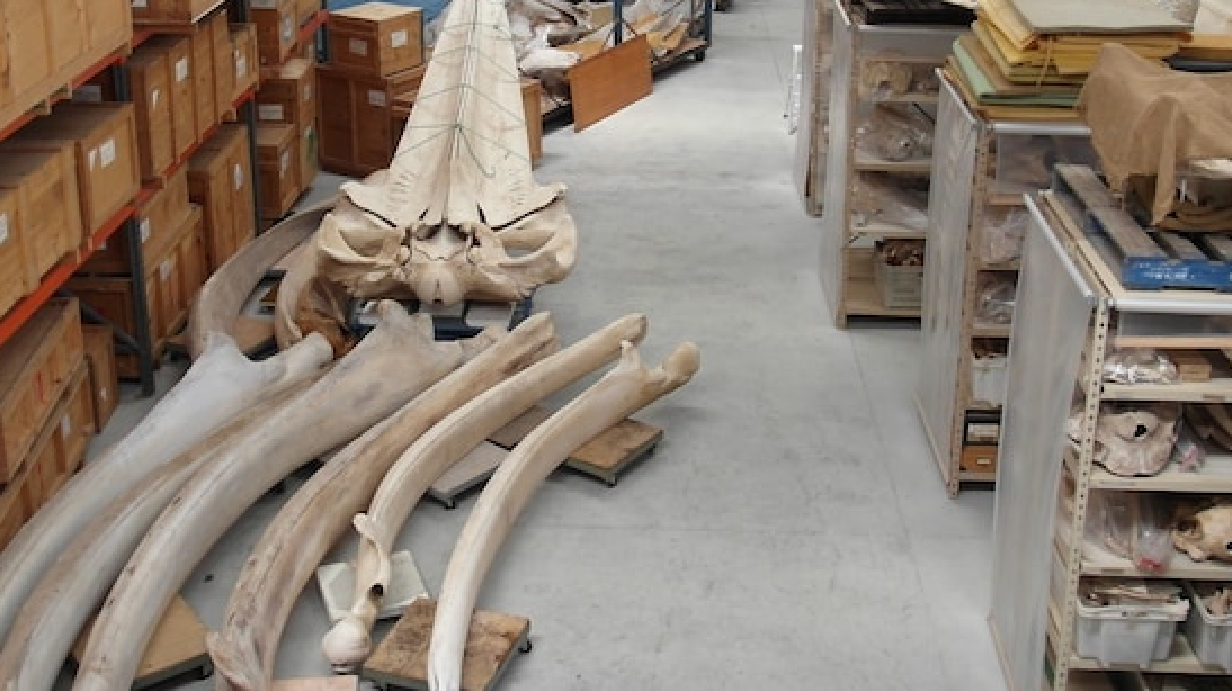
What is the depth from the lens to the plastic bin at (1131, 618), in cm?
471.9
